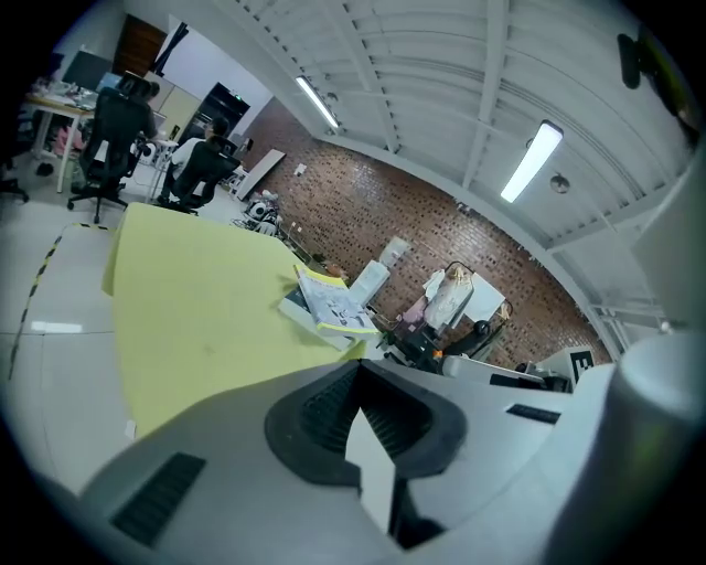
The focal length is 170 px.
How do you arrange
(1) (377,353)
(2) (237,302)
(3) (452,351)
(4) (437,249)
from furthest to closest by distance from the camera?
(4) (437,249) → (1) (377,353) → (3) (452,351) → (2) (237,302)

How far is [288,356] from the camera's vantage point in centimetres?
27.0

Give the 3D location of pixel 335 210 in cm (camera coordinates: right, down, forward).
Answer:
(-37.1, -139.9, 311.8)

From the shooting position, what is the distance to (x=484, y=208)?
2175 mm

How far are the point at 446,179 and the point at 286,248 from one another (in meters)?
3.018

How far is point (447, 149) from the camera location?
204.9 cm

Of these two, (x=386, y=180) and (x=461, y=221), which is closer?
(x=461, y=221)

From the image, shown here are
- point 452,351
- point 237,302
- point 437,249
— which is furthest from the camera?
point 437,249

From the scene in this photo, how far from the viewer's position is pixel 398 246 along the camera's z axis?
2.506m

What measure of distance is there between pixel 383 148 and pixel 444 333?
142.12 inches

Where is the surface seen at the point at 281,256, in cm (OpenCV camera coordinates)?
(-27.9, -9.5, 60.5)

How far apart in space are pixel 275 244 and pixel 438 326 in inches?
76.12

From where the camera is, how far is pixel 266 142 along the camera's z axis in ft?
13.762

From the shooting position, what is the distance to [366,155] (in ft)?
9.758

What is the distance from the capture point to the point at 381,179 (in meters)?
2.848

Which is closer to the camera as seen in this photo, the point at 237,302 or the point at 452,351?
the point at 237,302

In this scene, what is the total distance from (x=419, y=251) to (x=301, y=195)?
2825mm

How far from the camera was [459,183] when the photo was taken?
234.3cm

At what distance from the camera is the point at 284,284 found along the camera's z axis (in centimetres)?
45.7

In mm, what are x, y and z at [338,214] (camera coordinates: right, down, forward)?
(-323, -1295, 3095)

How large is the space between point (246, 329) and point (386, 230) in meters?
2.768

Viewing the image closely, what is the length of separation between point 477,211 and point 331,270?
252.4 cm
